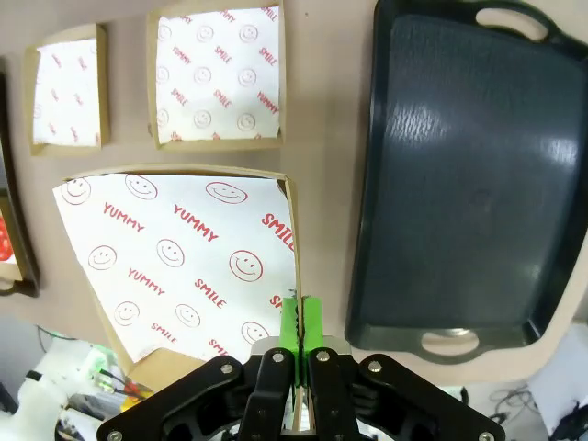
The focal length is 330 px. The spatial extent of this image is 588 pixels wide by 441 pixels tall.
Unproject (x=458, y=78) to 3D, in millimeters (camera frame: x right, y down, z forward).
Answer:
(156, -142, 269)

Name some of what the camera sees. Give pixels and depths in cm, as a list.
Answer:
- black tray (450, 165): 30.4 cm
- paper-lined carton (175, 266): 16.0 cm

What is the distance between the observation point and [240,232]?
0.479ft

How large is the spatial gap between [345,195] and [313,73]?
0.411 ft

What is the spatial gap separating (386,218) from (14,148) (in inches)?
20.18

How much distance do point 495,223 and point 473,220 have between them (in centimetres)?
2.9

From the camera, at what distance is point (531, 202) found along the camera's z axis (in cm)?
30.8

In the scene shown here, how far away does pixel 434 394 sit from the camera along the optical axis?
0.090 metres

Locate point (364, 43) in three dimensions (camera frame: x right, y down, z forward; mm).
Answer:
(64, -171, 272)

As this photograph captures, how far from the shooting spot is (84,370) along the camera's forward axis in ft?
2.091

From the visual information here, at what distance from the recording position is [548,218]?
313 millimetres

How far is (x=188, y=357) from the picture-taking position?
18.6 cm

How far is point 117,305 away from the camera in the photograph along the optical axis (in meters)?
0.178

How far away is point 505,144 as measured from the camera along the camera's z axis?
0.288 metres

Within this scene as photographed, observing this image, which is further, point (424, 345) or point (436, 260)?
point (424, 345)

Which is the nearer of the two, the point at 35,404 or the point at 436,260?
the point at 436,260

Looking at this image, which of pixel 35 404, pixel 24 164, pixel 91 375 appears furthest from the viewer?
pixel 91 375

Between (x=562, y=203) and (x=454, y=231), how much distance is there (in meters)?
0.151
